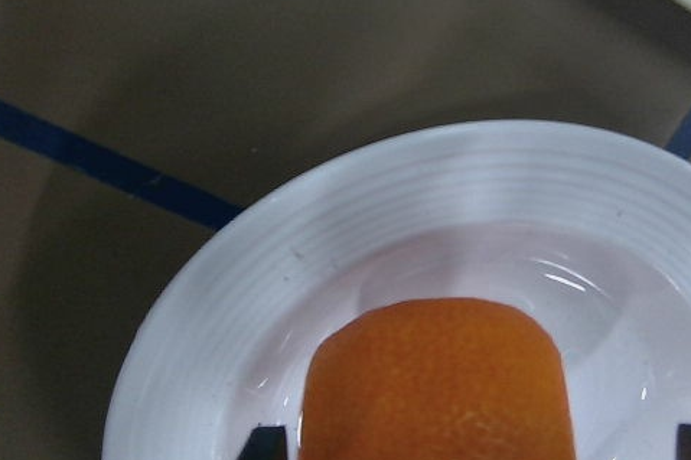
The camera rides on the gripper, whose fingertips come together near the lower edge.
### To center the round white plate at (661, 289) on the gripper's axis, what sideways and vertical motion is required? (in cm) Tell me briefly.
You'd move 6.1 cm right and 2.6 cm up.

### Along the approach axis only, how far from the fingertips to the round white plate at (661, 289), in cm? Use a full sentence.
The forward distance from the fingertips along the gripper's axis to the round white plate at (661, 289) is 5.0 cm.

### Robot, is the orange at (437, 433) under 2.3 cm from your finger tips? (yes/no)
yes

